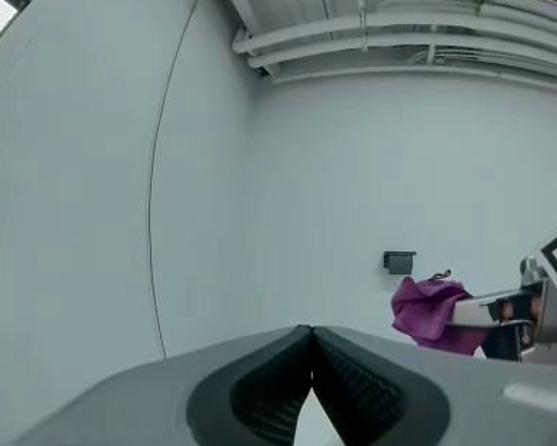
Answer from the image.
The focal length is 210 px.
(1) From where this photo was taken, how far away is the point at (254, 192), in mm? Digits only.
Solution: 1621
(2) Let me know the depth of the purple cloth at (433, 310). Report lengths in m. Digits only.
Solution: 0.200
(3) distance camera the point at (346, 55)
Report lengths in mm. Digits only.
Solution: 1602
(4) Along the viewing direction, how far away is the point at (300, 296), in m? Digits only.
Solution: 1.357
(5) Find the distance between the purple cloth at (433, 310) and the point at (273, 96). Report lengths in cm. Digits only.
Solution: 197.7
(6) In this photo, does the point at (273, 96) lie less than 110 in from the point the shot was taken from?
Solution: Yes.
